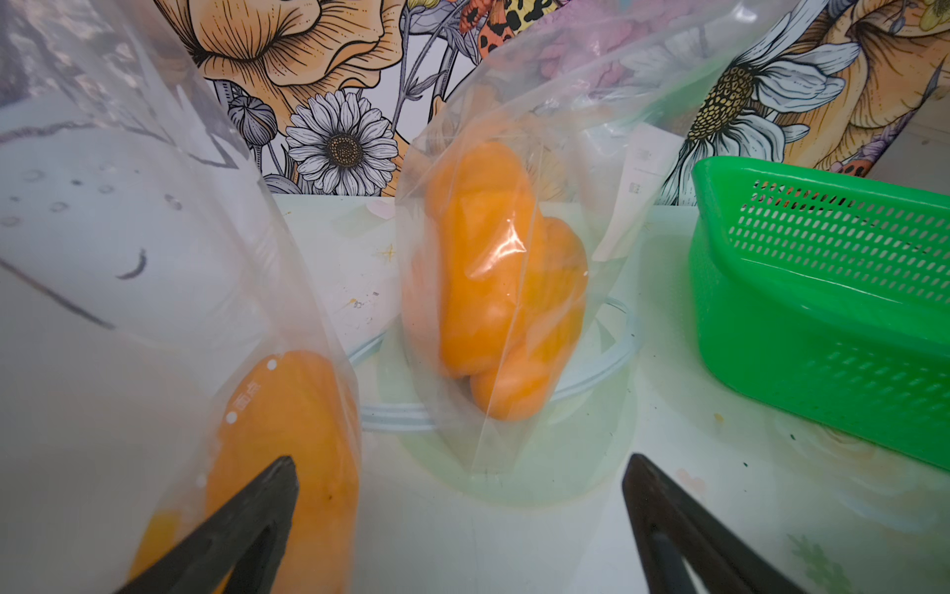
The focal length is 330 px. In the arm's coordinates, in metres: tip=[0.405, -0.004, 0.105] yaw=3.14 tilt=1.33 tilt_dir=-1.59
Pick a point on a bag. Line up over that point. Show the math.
Bag: pixel (496, 196)
Spot straight below the gripper: (449, 571)
Offset right in the image: about 0.014 m
Offset up in the image: about 0.111 m
Image right, in the arm's axes = (cos(yaw), sin(yaw)) = (cos(3.14), sin(3.14)) = (-1.000, 0.002)
Image up, in the arm's axes = (-sin(yaw), cos(yaw)) = (-0.002, -1.000)
Move = offset right * image right + offset up * image up = 0.014 * (-1.000, 0.002) + 0.111 * (-0.002, -1.000) = (-0.014, -0.111) m
Goal = tip + move = (0.405, -0.004) + (-0.014, -0.111) = (0.391, -0.115) m
Distance to move = sqrt((-0.014)^2 + (-0.111)^2) = 0.112 m
Lined up to begin with (within 0.02 m)? 0.112 >= 0.02, so no
